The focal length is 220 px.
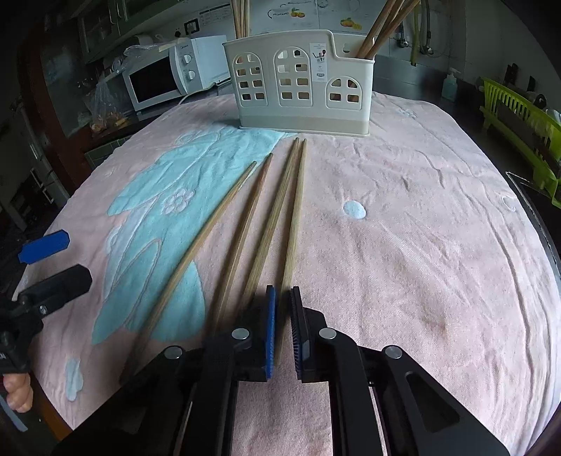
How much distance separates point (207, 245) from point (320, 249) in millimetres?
86

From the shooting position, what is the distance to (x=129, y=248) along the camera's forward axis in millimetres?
172

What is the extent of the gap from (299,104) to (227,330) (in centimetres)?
26.4

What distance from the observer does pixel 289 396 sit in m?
0.093

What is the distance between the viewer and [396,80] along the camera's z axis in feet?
2.337

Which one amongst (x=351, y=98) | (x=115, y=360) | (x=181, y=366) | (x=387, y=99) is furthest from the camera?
(x=387, y=99)

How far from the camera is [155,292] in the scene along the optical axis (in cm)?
14.1

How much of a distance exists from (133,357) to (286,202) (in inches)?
6.85

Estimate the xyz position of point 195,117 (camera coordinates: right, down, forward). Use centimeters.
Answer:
(-18.4, -26.3, 39.0)

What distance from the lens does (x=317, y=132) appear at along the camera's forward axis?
10.24 inches

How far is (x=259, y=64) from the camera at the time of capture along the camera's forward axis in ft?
0.680

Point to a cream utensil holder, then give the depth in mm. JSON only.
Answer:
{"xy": [302, 84], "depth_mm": 217}

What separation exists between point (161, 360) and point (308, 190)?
17.1 cm

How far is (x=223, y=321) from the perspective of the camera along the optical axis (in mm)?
124

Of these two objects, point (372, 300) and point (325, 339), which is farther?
point (372, 300)

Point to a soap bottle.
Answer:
[450, 84]

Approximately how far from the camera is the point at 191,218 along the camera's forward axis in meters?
0.186

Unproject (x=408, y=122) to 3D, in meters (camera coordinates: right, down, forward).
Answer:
(0.225, -0.205, 0.289)

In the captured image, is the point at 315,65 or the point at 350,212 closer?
the point at 350,212
